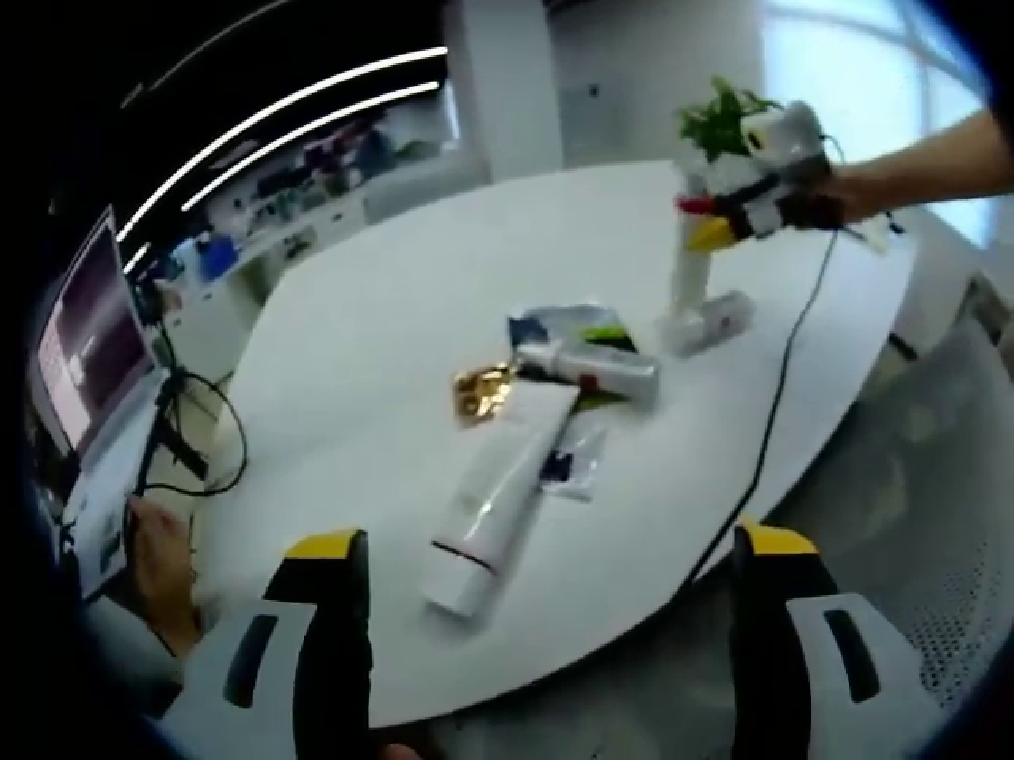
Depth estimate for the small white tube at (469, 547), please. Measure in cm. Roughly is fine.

17

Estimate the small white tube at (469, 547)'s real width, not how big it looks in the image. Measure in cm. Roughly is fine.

5

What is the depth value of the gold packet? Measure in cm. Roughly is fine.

30

